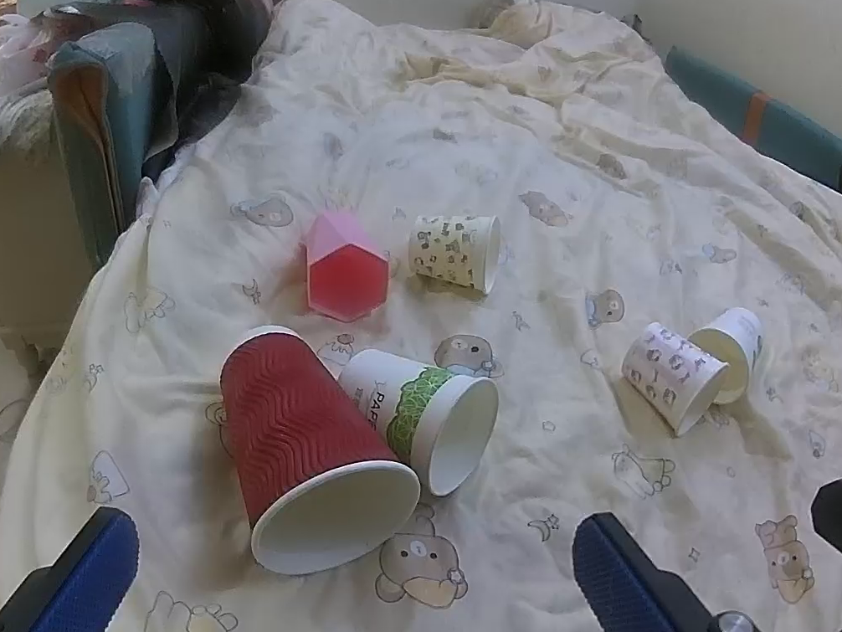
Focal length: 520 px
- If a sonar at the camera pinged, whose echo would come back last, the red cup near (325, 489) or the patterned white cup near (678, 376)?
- the patterned white cup
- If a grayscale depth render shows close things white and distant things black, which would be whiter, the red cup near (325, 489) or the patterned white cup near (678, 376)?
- the red cup
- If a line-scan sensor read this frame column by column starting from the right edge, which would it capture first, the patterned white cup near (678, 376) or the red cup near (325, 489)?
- the patterned white cup
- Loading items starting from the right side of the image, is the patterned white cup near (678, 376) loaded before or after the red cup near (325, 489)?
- before
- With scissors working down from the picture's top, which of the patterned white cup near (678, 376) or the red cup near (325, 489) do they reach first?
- the patterned white cup
